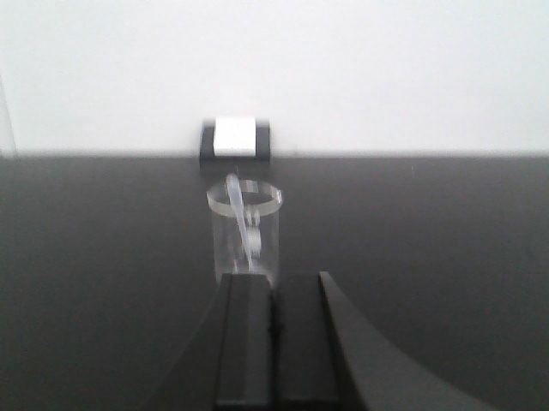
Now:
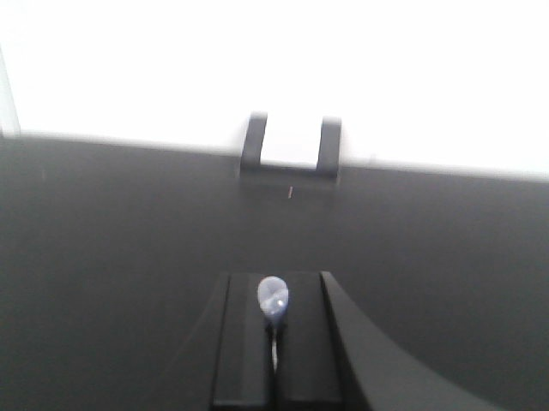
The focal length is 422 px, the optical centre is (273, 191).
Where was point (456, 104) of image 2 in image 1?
[347, 104]
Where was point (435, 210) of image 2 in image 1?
[337, 173]
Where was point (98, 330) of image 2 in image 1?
[121, 238]
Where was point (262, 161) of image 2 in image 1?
[216, 153]
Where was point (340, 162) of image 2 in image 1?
[272, 153]
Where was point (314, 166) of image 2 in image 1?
[254, 154]
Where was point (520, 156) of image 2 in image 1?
[395, 138]
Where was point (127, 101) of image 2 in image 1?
[106, 120]
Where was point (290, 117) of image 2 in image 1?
[233, 123]
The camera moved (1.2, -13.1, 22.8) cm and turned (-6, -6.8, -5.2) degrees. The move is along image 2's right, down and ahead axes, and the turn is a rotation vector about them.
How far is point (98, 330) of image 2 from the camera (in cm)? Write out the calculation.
Match in image 1: (121, 238)
Lens distortion: small
Corrected for the turn = (121, 238) rotated by (6, 6.8, 5.2) degrees = (175, 182)
Parallax in y = 182 - 330 = -148 px
Pixels from centre = 182 - 191 = -9 px
Depth = (focal length * move down - pixels from centre * move ahead) / parallax = (422 * (-13.1) - (-9) * 22.8) / (-148) = (-5528.2 - (-205.2)) / (-148) = -5323 / (-148) = 36.0 cm
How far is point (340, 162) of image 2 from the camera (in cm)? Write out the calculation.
Match in image 1: (272, 153)
Lens distortion: small
Corrected for the turn = (272, 153) rotated by (6, 6.8, 5.2) degrees = (328, 110)
Parallax in y = 110 - 162 = -52 px
Pixels from centre = 110 - 191 = -81 px
Depth = (focal length * move down - pixels from centre * move ahead) / parallax = (422 * (-13.1) - (-81) * 22.8) / (-52) = (-5528.2 - (-1846.8)) / (-52) = -3681.4 / (-52) = 70.8 cm
